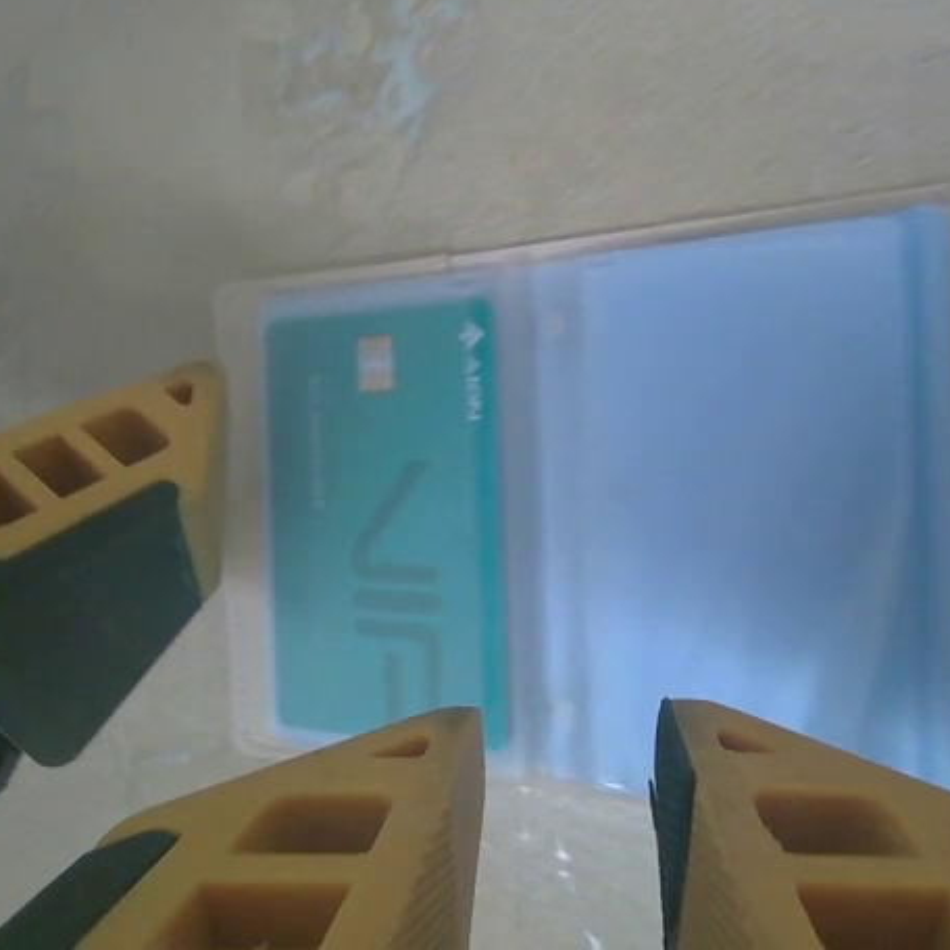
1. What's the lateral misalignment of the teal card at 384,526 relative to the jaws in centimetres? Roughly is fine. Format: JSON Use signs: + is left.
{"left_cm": 4}
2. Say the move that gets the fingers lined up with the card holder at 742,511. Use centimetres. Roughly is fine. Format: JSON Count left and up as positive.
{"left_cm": -3, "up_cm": 0}
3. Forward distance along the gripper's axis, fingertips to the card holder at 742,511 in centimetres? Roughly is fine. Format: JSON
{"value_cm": 5}
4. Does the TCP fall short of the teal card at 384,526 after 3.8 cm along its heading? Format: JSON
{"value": true}
